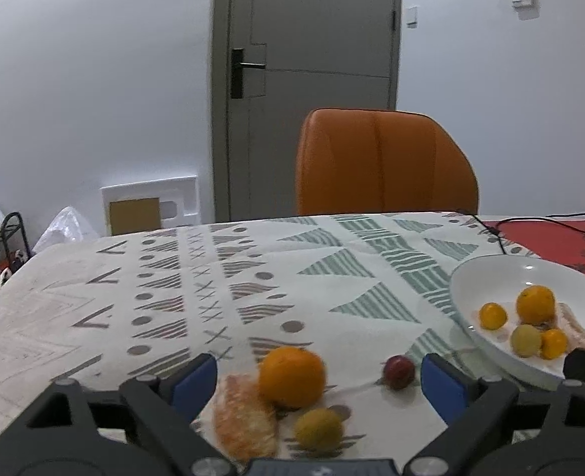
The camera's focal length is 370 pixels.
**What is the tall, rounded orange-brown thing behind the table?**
It looks like the back of a chair.

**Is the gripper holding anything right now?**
No, the gripper is open and doesn't appear to be holding anything.

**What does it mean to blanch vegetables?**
Boil briefly, then cool in ice water

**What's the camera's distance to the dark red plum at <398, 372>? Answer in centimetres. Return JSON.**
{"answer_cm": 22.7}

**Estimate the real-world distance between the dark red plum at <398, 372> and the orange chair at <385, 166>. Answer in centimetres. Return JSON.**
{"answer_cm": 67.9}

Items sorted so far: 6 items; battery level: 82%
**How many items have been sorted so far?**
So far, 6 items have been sorted.

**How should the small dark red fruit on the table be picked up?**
Gently, with a light grip

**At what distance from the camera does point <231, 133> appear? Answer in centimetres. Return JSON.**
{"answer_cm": 160.3}

